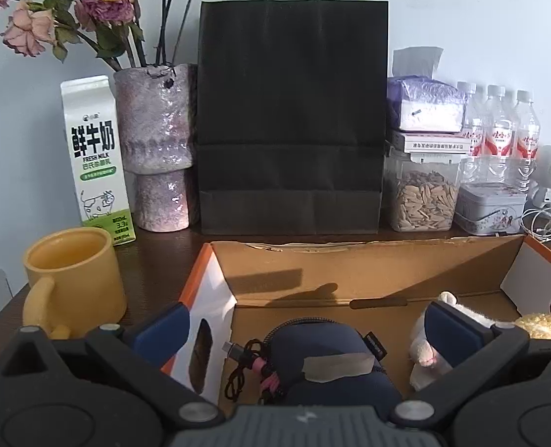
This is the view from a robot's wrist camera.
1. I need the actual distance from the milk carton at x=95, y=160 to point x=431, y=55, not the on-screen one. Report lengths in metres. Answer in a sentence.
The estimated distance from point x=431, y=55 to the milk carton at x=95, y=160 is 0.465 m.
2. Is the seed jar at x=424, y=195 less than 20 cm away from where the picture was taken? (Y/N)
N
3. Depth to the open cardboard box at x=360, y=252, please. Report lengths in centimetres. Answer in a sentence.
Measured from the camera, the open cardboard box at x=360, y=252 is 33.5 cm away.
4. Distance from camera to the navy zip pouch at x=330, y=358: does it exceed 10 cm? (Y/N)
Y
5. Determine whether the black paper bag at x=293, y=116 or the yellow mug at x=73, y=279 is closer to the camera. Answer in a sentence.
In the comparison between the black paper bag at x=293, y=116 and the yellow mug at x=73, y=279, the closer to the camera is the yellow mug.
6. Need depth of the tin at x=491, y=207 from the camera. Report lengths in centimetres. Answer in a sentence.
The camera sees the tin at x=491, y=207 at a depth of 48.0 cm.
